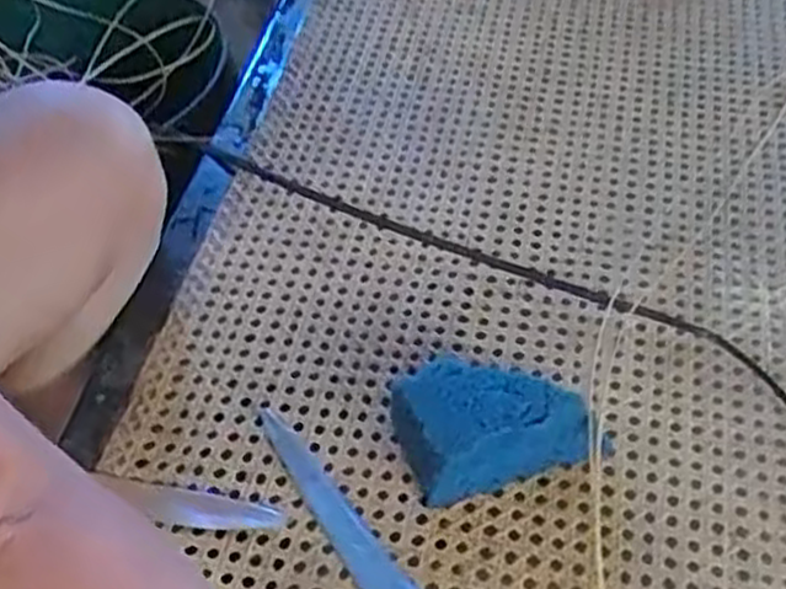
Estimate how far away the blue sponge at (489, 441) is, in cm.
55.3
